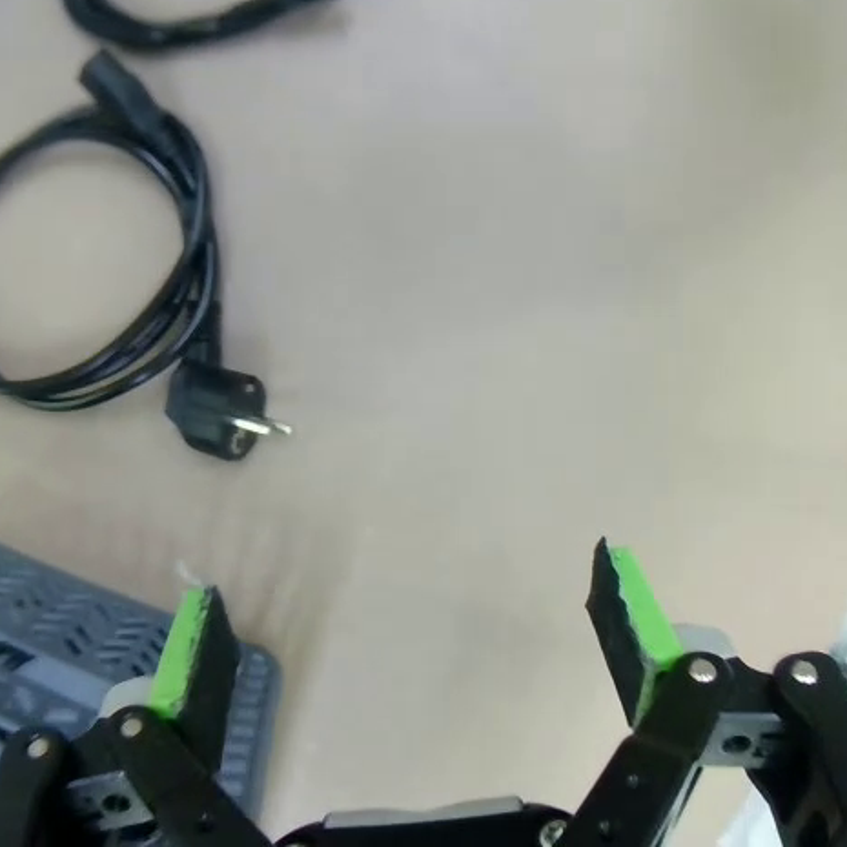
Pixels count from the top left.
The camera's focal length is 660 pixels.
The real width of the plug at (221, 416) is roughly 3.9 centimeters.
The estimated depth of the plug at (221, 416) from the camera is 26.0 centimeters.
